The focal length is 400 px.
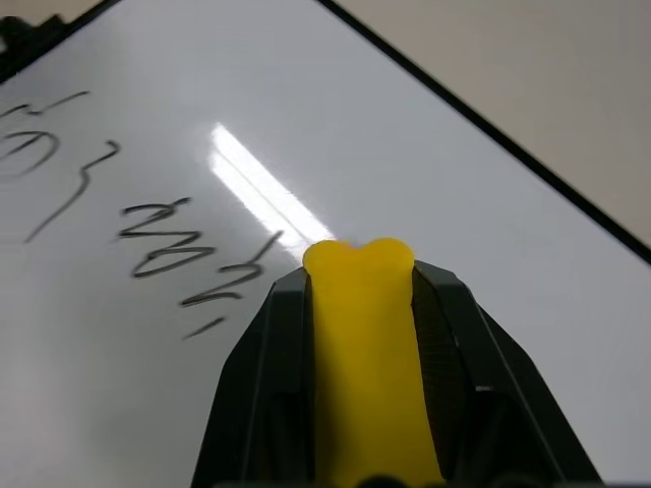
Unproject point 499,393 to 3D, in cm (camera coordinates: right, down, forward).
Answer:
(2.8, 2.3, 6.2)

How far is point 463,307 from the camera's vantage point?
7.5 cm

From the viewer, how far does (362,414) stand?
84 millimetres

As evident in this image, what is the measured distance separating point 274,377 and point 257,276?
0.206 ft

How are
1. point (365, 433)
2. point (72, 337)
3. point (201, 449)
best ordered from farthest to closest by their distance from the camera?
point (72, 337)
point (365, 433)
point (201, 449)

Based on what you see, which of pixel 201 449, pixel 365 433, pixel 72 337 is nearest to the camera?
pixel 201 449

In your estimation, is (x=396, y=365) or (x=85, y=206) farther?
(x=85, y=206)

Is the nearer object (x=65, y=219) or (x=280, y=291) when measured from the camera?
(x=280, y=291)

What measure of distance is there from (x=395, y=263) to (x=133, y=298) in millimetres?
80

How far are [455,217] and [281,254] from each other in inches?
2.23

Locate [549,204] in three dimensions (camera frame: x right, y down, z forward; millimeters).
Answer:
(75, -13, 130)

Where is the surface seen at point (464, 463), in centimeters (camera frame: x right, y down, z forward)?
(2.4, 3.7, 6.7)

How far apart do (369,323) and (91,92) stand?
0.129 metres

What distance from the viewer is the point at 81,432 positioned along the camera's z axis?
4.38 inches

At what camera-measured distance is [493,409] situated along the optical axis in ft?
0.205

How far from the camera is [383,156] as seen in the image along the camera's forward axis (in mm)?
136

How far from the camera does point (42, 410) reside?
113 mm

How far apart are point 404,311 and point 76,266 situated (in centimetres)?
10.2

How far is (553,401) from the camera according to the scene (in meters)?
0.062

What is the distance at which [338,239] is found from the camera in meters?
0.128

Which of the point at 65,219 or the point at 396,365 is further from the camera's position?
the point at 65,219

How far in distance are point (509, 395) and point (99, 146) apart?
0.141 meters

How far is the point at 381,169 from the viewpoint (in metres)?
0.134
